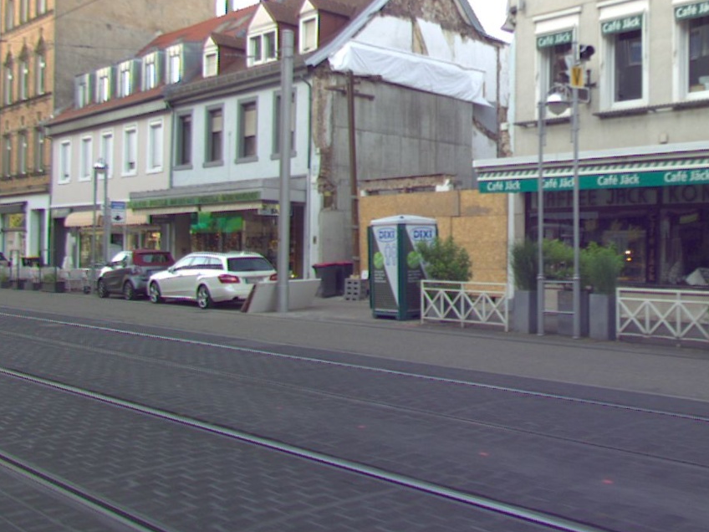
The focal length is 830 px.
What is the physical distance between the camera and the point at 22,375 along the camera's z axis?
34.0ft

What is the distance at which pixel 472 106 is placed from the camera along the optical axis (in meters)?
31.6

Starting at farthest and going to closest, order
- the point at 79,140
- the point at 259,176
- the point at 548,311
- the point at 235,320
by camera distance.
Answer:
the point at 79,140, the point at 259,176, the point at 235,320, the point at 548,311

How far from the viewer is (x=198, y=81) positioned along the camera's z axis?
114 ft

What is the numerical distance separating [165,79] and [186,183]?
564 centimetres

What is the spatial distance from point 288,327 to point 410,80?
44.9ft

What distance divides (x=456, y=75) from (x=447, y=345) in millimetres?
18573

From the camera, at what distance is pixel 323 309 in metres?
22.6

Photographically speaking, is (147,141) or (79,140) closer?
(147,141)

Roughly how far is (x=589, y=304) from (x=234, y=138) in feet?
61.2

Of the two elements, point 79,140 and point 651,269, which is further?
point 79,140

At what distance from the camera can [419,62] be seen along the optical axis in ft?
96.7

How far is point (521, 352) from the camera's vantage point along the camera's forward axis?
1291 centimetres

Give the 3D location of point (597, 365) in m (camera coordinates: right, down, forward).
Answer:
(3.30, 1.34, 11.04)

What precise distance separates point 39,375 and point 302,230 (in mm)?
18955

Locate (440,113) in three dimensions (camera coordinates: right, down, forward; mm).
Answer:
(3131, -5377, 30105)

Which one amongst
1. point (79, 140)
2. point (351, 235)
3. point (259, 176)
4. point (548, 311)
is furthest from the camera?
point (79, 140)

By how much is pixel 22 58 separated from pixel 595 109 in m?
37.3

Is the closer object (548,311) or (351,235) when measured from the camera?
(548,311)

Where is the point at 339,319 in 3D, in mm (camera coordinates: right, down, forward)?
(-289, 1213, 20275)

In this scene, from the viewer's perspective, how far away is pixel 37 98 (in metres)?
45.3

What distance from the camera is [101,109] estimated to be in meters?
39.2

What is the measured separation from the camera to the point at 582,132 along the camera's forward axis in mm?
18825
